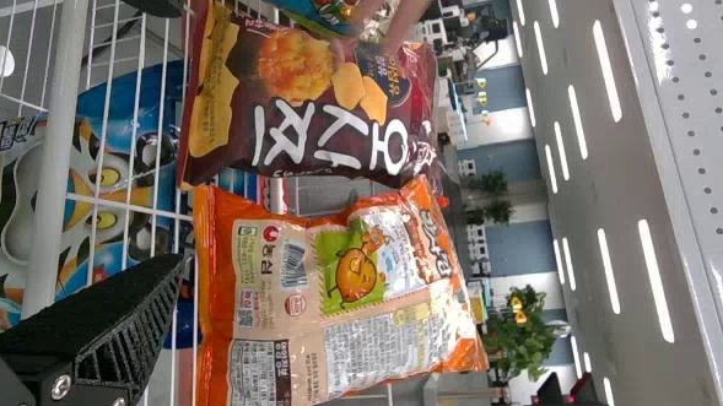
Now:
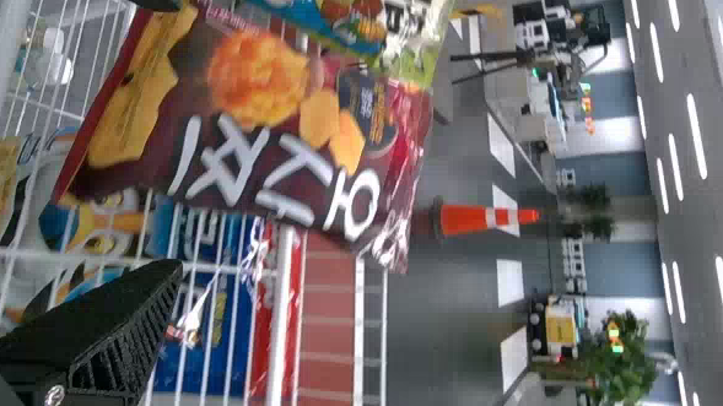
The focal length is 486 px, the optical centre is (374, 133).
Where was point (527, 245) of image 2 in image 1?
hidden
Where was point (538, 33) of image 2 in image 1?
[436, 31]
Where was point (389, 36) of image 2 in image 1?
[365, 19]
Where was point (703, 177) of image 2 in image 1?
[584, 158]
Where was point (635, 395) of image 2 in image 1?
[538, 360]
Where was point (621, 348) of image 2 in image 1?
[524, 320]
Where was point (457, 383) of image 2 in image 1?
hidden
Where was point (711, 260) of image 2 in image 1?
[593, 232]
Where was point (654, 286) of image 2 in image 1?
[547, 261]
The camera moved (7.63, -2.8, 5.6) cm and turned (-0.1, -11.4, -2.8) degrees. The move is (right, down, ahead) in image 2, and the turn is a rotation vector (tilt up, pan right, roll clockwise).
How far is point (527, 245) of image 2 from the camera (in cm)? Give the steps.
In image 1: hidden, so can't triangulate
Depth by eye ≈ 598.1 cm
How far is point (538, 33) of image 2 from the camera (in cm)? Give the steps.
In image 1: (436, 31)
Lens distortion: small
Corrected for the turn = (436, 31) rotated by (0.1, 11.4, 2.8) degrees = (544, 31)
Shift in x = 544 - 538 = 6 px, too small to triangulate
Depth by eye ≈ 617.9 cm
